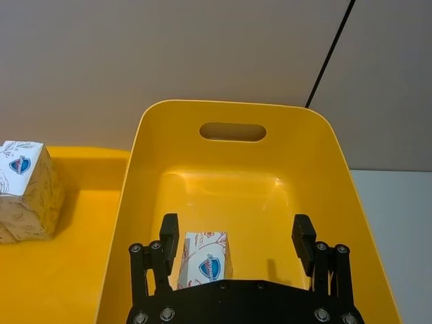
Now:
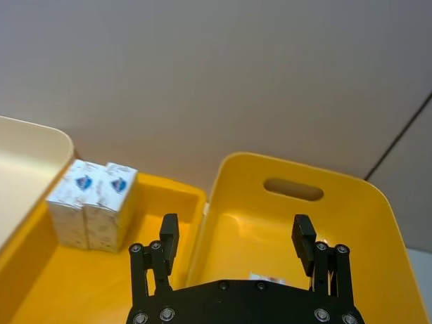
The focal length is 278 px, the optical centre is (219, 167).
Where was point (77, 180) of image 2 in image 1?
out of view
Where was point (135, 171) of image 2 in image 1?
[40, 145]
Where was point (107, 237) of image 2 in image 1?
[29, 225]
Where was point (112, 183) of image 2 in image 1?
[11, 164]
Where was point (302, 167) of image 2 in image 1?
[235, 105]
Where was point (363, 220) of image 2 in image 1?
[310, 151]
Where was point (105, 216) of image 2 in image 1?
[11, 204]
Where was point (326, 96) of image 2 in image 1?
[239, 13]
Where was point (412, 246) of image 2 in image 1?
[365, 167]
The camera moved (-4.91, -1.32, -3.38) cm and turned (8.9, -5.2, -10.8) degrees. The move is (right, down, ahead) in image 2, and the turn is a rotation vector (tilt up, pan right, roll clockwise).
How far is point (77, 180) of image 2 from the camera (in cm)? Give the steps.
Match in image 1: out of view, so can't triangulate
Depth ≈ 29.1 cm
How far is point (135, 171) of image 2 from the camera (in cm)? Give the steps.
Match in image 1: (40, 145)
Lens distortion: small
With the camera's turn undone = (40, 145) rotated by (-8.9, 5.2, 10.8) degrees = (78, 159)
Parallax in x = 78 - 135 = -57 px
Pixels from centre = 78 - 219 = -141 px
Depth = (focal length × move right - pixels from centre × move ahead) / parallax = (278 × (-4.91) - (-141) × (-3.38)) / (-57) = (-1364.98 - 476.58) / (-57) = -1841.56 / (-57) = 32.3 cm
